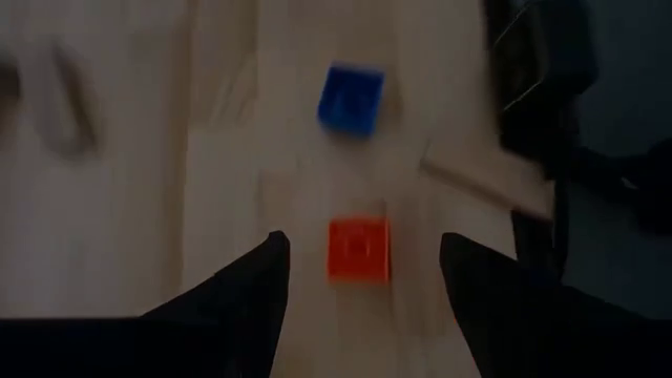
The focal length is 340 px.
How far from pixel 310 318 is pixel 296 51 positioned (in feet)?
0.56

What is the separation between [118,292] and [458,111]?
0.24 m

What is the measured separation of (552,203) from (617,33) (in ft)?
0.42

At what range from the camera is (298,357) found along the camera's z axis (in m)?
0.19

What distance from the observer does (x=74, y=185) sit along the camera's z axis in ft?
0.72

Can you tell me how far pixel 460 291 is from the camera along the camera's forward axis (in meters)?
0.09

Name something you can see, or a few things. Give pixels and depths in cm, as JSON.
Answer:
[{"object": "small red brick", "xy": [358, 250], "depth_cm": 17.7}, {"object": "blue brick", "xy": [352, 99], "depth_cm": 19.4}]

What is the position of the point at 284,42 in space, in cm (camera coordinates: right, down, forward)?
(-3.7, -10.1, 22.9)

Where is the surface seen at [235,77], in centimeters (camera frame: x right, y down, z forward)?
(-6.9, -7.7, 22.7)

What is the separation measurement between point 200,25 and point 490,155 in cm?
21.2

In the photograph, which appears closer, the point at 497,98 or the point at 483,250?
the point at 483,250

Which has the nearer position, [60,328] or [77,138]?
[60,328]

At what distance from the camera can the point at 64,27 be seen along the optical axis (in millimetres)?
244

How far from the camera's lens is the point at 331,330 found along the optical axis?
19.2 cm

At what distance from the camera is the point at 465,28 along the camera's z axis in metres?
0.22

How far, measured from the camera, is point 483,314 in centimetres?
8.2

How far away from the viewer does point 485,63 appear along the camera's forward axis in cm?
21.5

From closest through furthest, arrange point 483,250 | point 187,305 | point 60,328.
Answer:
point 60,328, point 187,305, point 483,250
